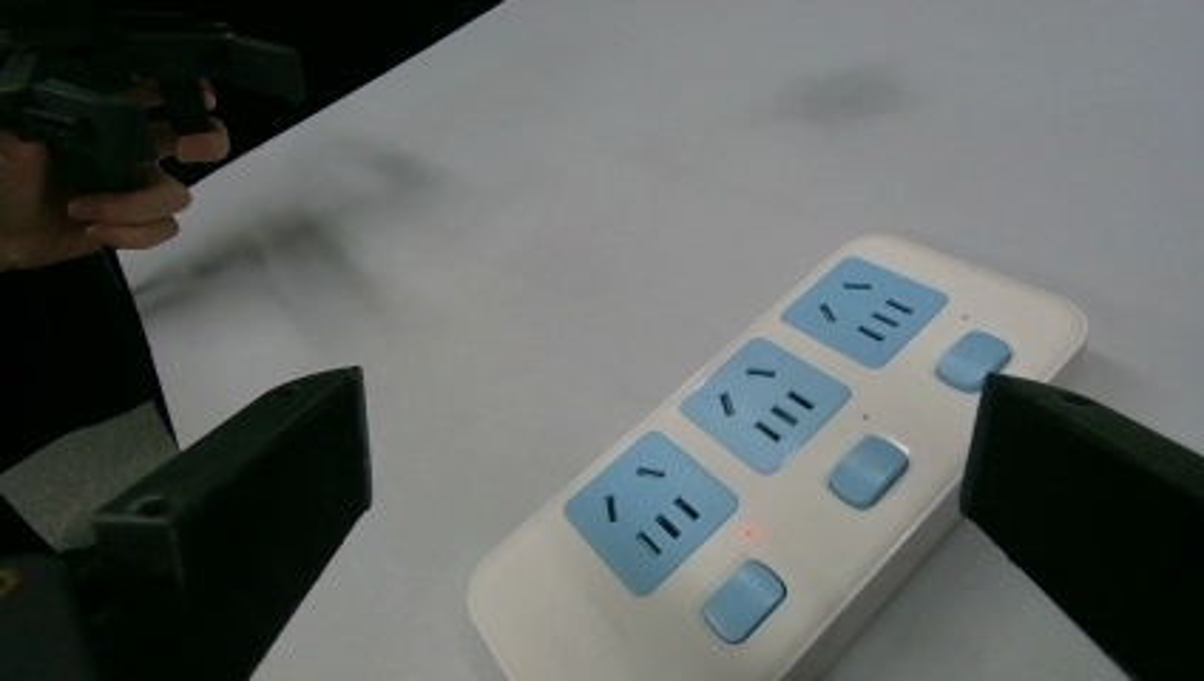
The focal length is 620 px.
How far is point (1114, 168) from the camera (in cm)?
21.9
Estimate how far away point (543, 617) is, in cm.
14.5
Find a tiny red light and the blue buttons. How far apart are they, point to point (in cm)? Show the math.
Tiny red light: pixel (751, 534), depth ≈ 14.3 cm
Blue buttons: pixel (864, 469), depth ≈ 14.4 cm
Gap in the image plane ≈ 3.1 cm
Depth gap = 14.4 - 14.3 = 0.1 cm
Total distance = sqrt(gap in the image plane^2 + depth gap^2) = sqrt(3.1^2 + 0.1^2) = 3.1 cm
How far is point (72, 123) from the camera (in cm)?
23.5
